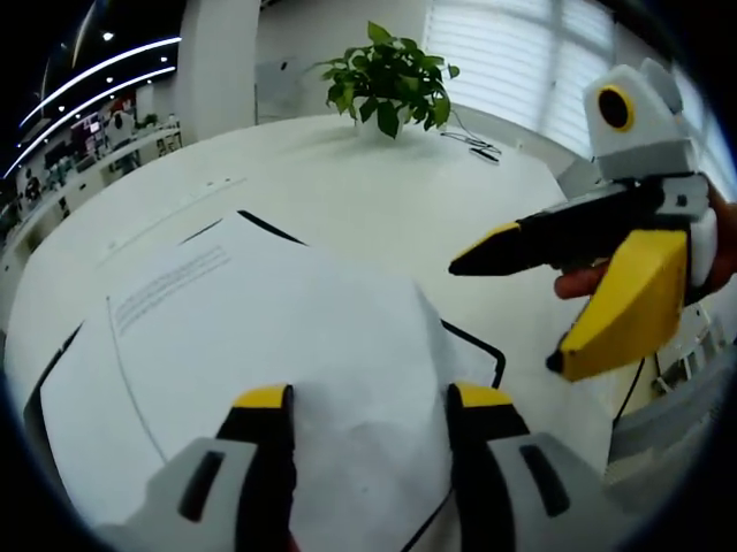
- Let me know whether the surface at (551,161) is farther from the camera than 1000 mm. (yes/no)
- yes
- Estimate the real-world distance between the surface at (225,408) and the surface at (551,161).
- around 2403 mm
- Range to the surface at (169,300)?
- around 147 mm
